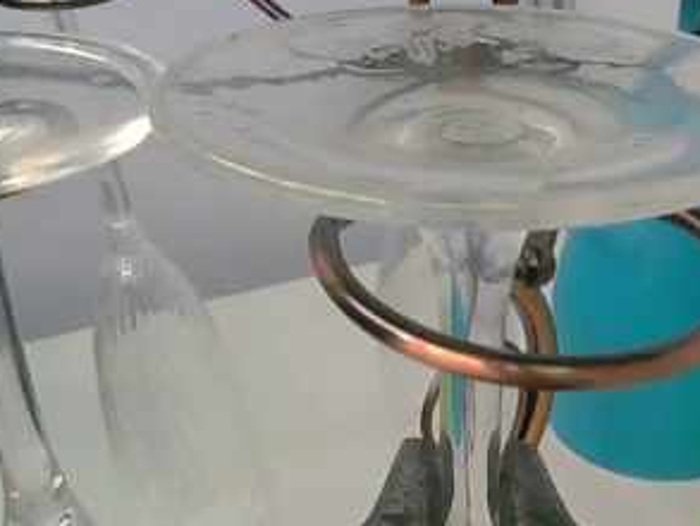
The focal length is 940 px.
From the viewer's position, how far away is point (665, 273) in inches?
11.60

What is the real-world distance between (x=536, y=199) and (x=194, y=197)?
75.4 centimetres

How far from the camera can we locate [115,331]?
0.291m

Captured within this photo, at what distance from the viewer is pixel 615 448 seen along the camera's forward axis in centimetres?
31.6

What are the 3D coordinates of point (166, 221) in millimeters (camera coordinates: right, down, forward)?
(-155, -34, 841)

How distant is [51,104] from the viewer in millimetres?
177

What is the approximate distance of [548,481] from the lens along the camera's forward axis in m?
0.119

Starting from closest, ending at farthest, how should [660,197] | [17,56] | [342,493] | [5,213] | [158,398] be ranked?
[660,197]
[17,56]
[158,398]
[342,493]
[5,213]

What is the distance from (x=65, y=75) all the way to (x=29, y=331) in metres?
0.696

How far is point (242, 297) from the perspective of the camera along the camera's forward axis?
816 mm

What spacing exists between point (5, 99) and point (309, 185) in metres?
0.094

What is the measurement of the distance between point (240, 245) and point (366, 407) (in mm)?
267

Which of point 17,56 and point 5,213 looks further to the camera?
point 5,213

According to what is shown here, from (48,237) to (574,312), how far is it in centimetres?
59.7

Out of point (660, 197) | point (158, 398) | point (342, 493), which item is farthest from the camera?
point (342, 493)

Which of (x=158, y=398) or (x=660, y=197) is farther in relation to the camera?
(x=158, y=398)

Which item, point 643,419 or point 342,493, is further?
point 342,493

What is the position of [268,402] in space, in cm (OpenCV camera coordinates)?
(-5.6, 10.0, 67.2)

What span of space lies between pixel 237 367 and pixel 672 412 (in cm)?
45.8

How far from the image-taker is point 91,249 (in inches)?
32.76

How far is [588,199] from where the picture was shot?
104mm

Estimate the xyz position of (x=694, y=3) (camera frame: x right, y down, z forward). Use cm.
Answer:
(10.8, -8.1, 28.7)

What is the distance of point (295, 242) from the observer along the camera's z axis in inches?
34.83
